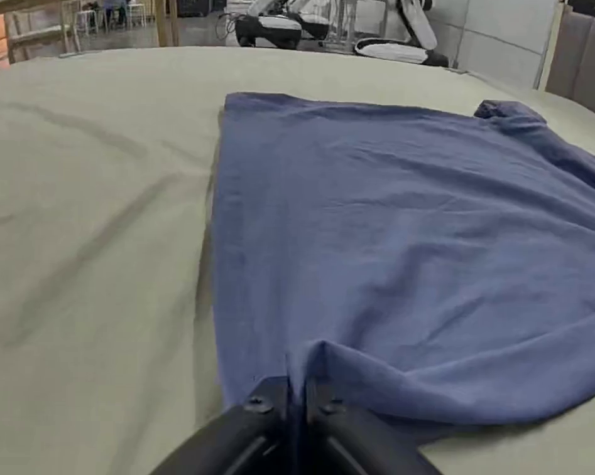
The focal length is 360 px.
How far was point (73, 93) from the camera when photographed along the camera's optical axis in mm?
527

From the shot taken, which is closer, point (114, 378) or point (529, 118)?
point (114, 378)

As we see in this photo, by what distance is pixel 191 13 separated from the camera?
6612mm

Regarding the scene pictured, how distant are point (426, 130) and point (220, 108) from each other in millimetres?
281

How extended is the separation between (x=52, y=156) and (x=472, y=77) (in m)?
1.164

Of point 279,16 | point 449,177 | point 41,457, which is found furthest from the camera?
point 279,16

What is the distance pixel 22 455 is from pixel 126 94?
0.550 meters

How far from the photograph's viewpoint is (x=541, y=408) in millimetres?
135

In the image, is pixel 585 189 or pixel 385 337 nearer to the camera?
pixel 385 337

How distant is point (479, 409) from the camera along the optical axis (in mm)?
134

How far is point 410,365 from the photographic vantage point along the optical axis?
0.508 ft

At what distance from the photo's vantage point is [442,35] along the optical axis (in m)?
3.094

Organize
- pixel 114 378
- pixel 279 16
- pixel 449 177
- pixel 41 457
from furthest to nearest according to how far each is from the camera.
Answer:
pixel 279 16 → pixel 449 177 → pixel 114 378 → pixel 41 457

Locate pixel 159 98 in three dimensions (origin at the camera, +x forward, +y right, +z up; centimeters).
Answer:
(49.5, -21.3, 21.3)

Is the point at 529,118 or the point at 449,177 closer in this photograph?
the point at 449,177

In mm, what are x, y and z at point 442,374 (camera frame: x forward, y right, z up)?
(147, 66, -63)

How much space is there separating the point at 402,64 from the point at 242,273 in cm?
103.6

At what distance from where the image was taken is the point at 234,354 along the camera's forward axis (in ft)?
0.529

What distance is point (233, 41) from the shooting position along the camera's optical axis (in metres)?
3.730

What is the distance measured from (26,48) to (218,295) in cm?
342.1

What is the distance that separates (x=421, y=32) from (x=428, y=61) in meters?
0.257

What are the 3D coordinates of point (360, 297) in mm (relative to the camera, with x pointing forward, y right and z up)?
(182, 33, -31)

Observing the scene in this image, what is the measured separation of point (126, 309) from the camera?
0.182 m
